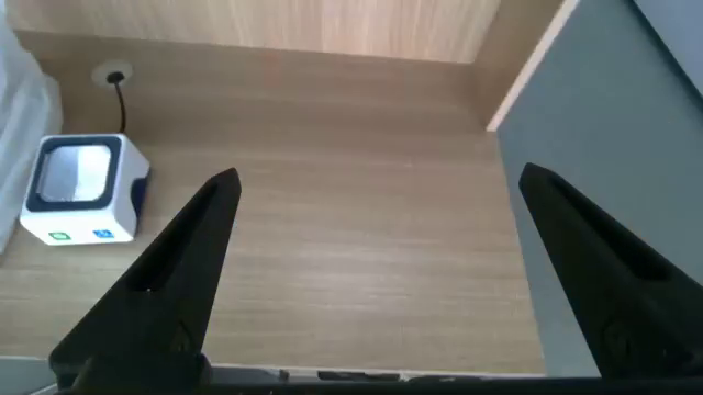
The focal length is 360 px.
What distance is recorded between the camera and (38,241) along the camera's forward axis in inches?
17.93
